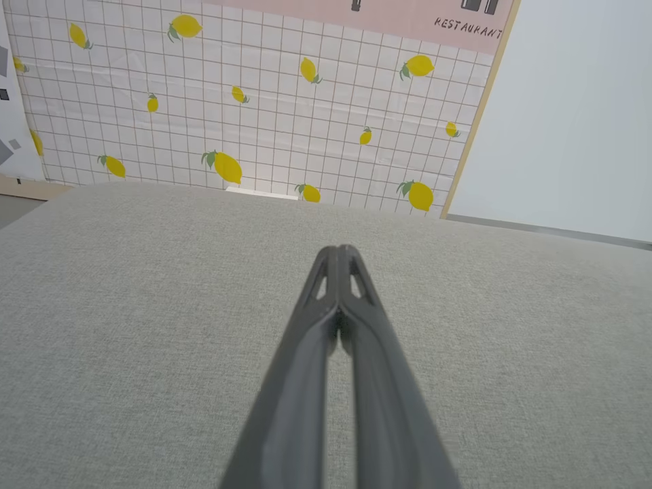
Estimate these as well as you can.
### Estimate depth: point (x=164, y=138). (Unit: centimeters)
93.0 centimeters

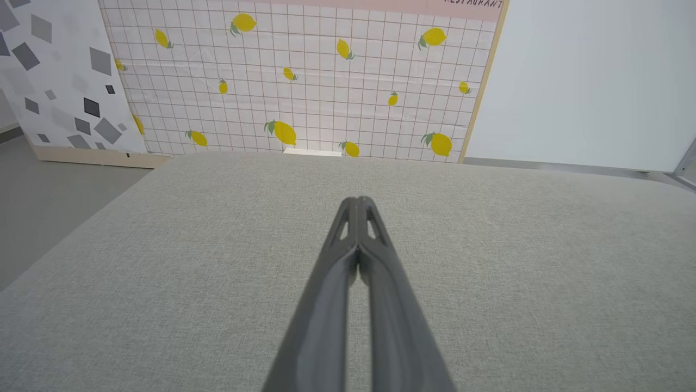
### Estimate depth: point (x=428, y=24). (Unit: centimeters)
79.5 centimeters

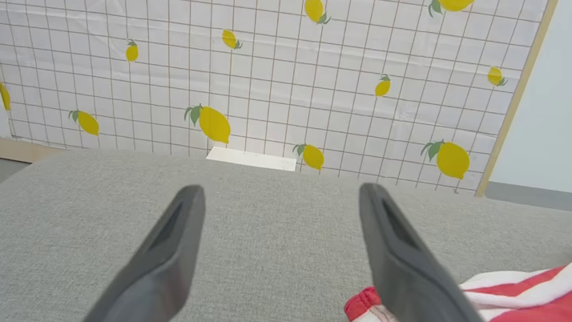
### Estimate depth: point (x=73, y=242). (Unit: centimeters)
31.0 centimeters

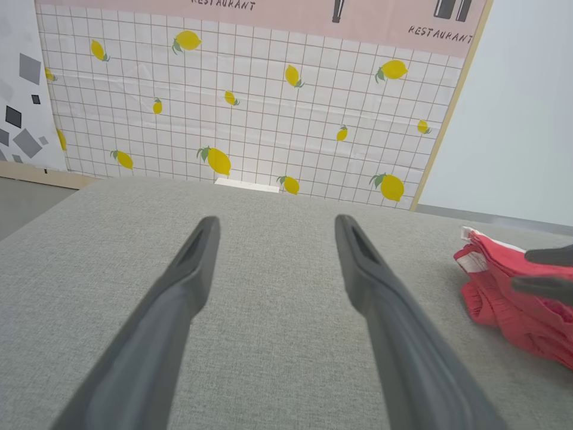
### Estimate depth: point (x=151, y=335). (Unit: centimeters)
6.5 centimeters

